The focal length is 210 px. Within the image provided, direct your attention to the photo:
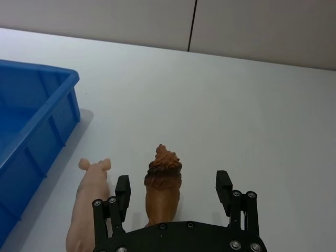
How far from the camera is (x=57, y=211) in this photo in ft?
0.679

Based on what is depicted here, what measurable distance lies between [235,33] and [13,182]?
498mm

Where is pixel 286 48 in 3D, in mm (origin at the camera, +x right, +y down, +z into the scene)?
(286, -187, 492)

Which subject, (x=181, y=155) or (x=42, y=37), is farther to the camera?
(x=42, y=37)

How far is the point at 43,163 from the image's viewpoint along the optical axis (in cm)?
22.4

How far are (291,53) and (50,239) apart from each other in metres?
0.585

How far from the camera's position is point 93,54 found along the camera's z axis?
0.456 m

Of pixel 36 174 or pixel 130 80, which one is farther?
pixel 130 80

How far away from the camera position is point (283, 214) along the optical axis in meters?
0.227

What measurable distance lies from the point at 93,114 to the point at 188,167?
0.165 m

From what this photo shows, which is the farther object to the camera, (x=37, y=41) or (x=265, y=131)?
(x=37, y=41)

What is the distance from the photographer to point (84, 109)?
324mm

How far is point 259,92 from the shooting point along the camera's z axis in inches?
16.01

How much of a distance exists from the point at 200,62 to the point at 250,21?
0.464 ft

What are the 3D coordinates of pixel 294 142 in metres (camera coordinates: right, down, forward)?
(0.193, 0.026, 0.311)

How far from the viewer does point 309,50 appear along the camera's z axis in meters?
0.489

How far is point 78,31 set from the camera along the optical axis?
0.511 meters
